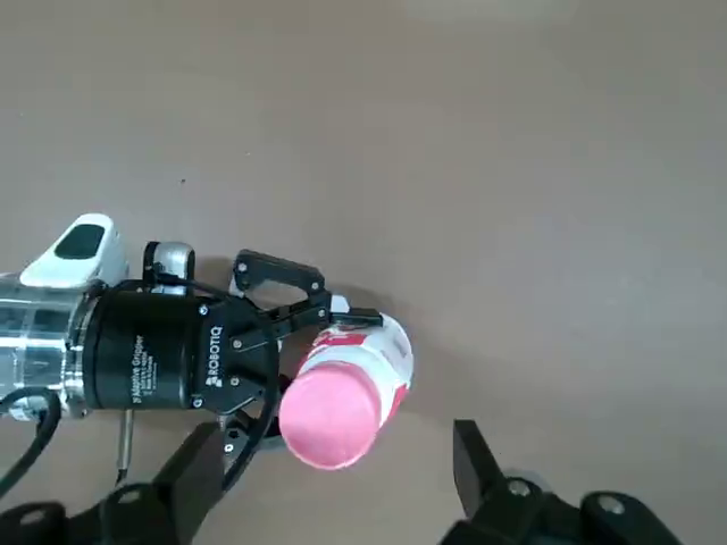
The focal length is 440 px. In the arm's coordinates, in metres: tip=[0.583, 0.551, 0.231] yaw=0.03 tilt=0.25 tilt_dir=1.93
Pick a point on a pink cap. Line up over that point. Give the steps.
Pink cap: pixel (329, 417)
Going straight down, the gripper lands at: (351, 411)
Error right in the image ~ -0.009 m
Error up in the image ~ -0.003 m
Image right, in the arm's axes = (cos(yaw), sin(yaw)) = (cos(0.03), sin(0.03)) = (1.000, 0.030)
Image up, in the arm's axes = (-sin(yaw), cos(yaw)) = (-0.030, 1.000)
Move = error right * image right + error up * image up = -0.009 * (1.000, 0.030) + (-0.003) * (-0.030, 1.000) = (-0.009, -0.003) m
New position = tip + move = (0.583, 0.551) + (-0.009, -0.003) = (0.574, 0.548) m
Length of the move = sqrt((-0.009)**2 + (-0.003)**2) = 0.009 m
Lined up to begin with (within 0.02 m)? 0.009 < 0.02, so yes
